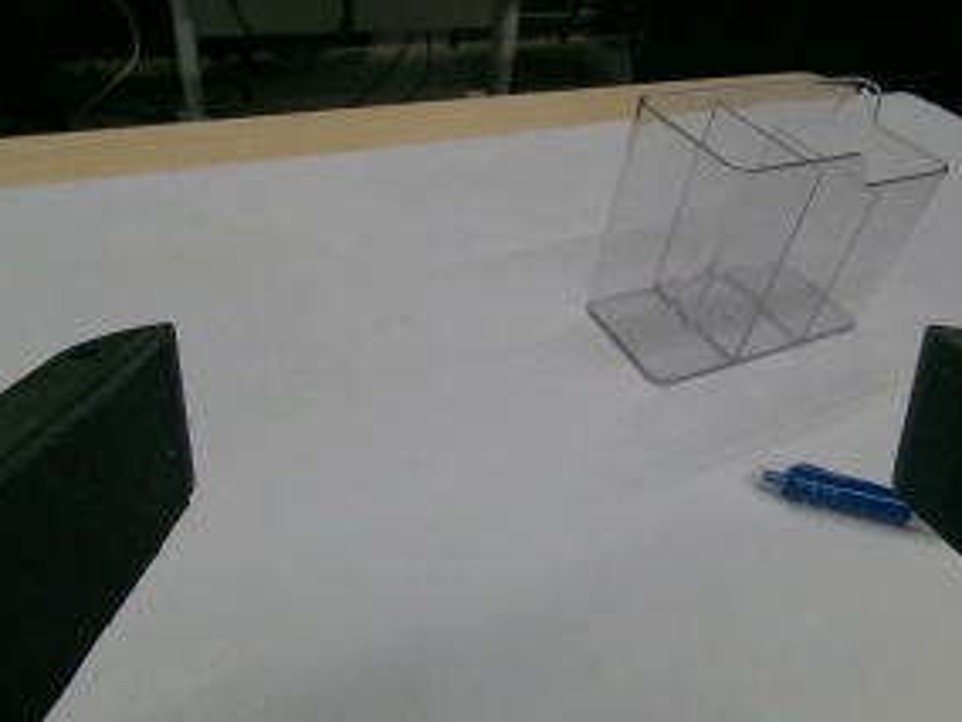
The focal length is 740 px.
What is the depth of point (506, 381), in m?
0.301
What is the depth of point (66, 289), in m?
0.308
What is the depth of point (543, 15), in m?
2.395
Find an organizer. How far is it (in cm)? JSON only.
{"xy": [750, 242], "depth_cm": 26.7}
